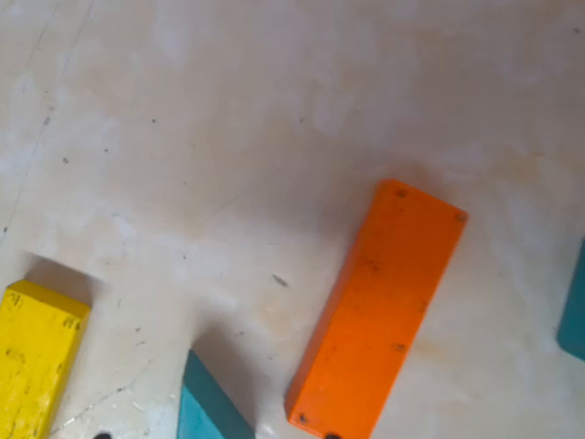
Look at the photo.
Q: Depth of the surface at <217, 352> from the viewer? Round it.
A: 17 cm
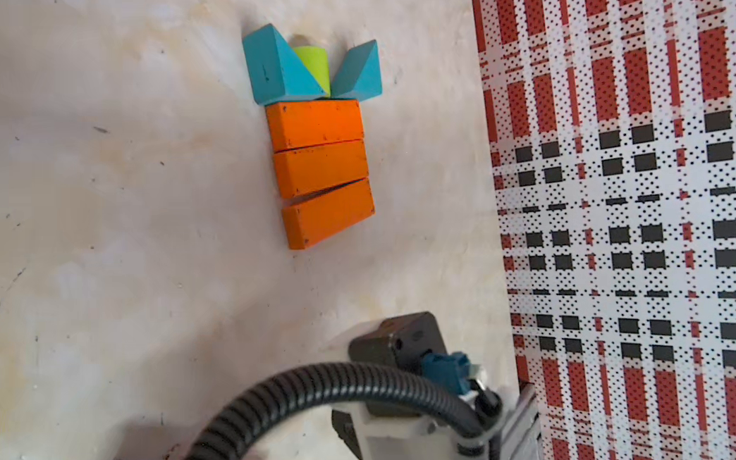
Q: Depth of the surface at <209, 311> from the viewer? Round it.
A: 27 cm
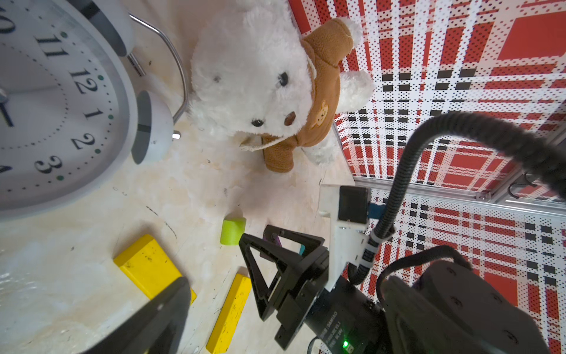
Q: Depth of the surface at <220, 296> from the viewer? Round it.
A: 27 cm
